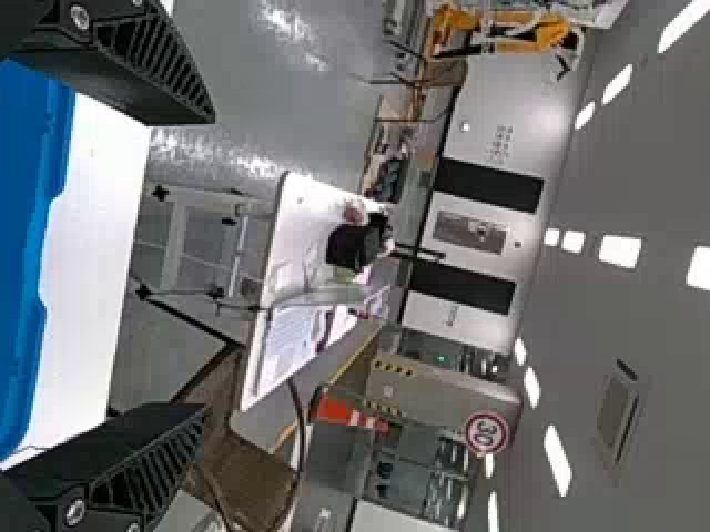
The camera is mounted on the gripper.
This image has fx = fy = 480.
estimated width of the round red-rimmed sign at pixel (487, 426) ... 0.43 m
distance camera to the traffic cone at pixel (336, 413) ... 4.89 m
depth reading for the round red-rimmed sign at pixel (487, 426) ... 5.03 m
